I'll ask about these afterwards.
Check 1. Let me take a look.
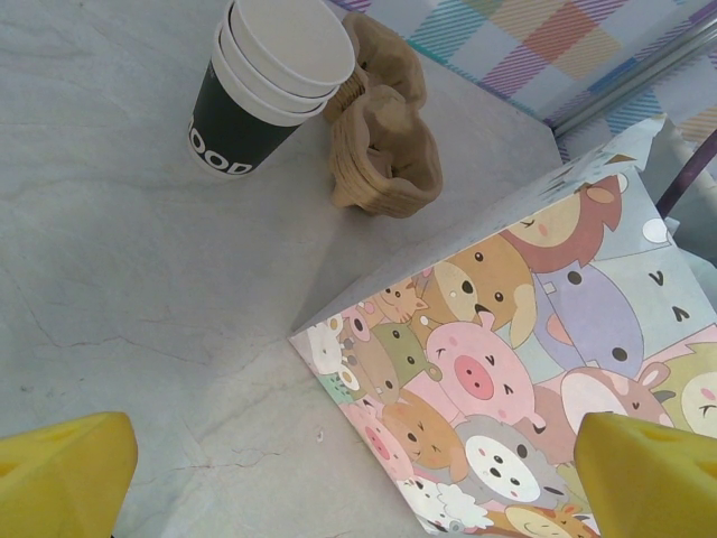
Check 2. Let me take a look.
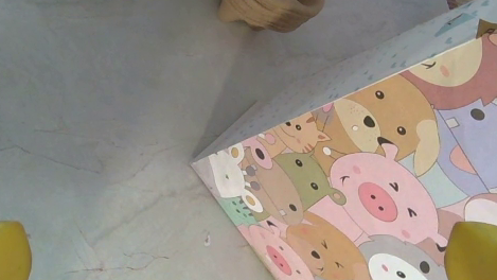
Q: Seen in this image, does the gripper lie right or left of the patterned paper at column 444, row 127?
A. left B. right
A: A.
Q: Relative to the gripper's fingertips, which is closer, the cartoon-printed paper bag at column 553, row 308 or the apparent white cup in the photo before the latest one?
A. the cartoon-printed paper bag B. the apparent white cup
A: A.
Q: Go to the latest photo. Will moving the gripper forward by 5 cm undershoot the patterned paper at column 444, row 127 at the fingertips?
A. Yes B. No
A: A.
